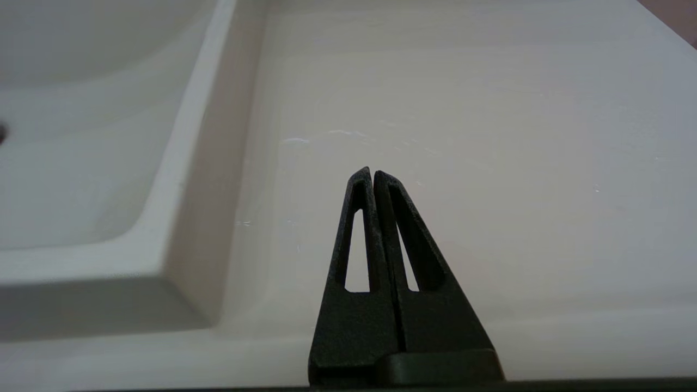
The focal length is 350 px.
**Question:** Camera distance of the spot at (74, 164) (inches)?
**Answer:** around 11.3in

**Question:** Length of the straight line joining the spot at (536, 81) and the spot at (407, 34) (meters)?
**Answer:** around 0.131m

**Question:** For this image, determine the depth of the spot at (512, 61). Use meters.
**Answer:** around 0.311m

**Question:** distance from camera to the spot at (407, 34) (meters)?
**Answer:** around 0.346m

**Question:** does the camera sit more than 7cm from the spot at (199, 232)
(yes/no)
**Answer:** yes

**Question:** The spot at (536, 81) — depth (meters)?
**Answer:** around 0.293m

